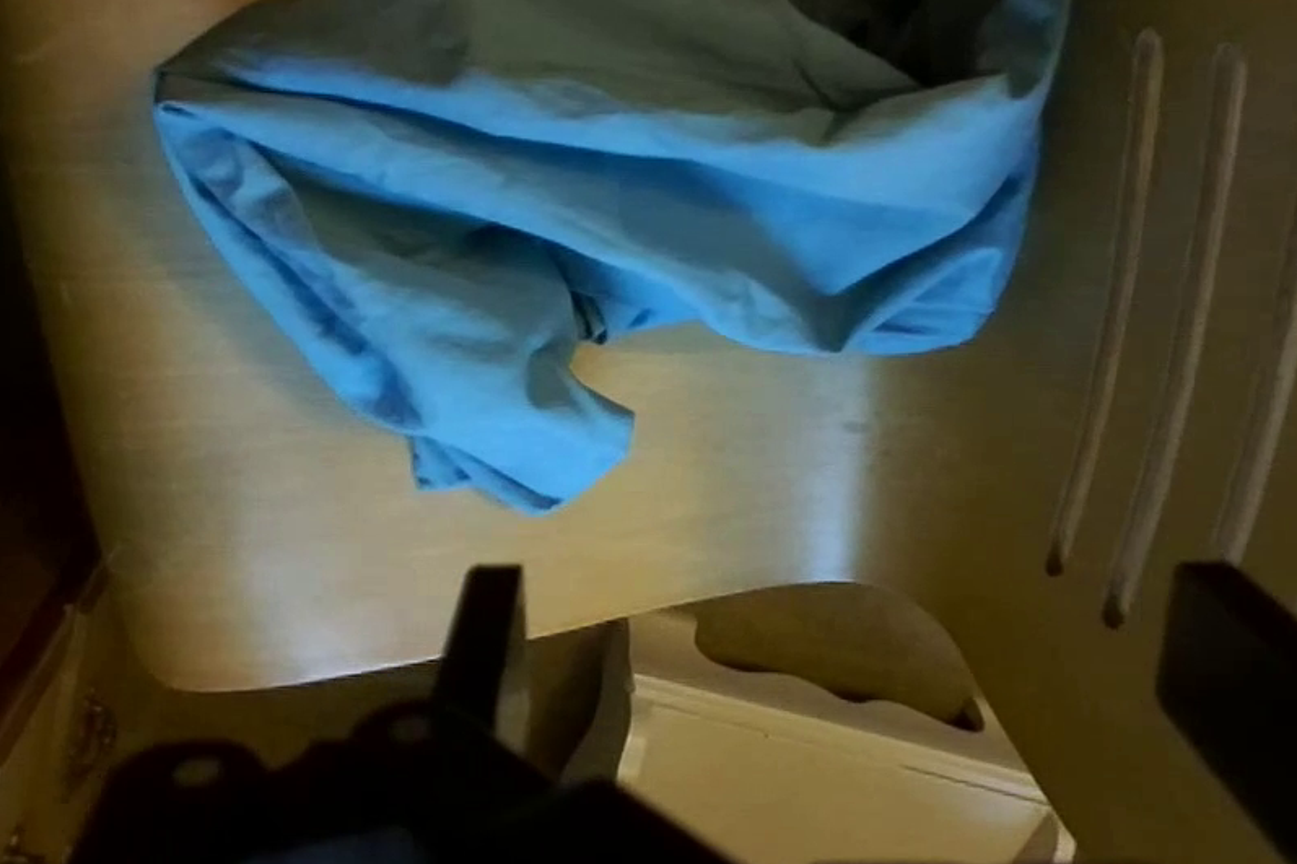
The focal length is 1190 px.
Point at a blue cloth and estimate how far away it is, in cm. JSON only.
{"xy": [567, 132], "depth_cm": 36.9}
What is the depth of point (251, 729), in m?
1.147
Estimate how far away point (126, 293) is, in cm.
51.9
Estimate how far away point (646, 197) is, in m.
0.420
